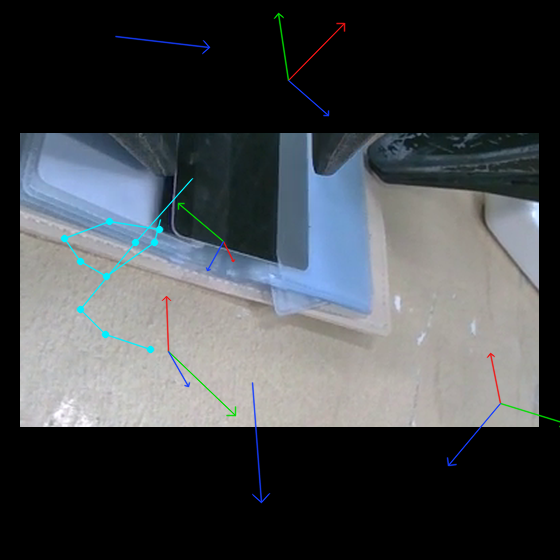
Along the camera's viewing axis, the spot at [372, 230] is 238 mm out.
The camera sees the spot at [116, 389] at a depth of 140 mm.
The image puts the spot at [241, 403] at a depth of 171 mm.
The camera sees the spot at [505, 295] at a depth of 335 mm.
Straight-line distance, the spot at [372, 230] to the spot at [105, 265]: 126 mm.
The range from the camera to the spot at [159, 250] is 152 mm.
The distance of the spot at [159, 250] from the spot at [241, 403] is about 51 mm.
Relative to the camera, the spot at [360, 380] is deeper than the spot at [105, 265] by 76 mm.
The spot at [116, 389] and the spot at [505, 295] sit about 256 mm from each other.
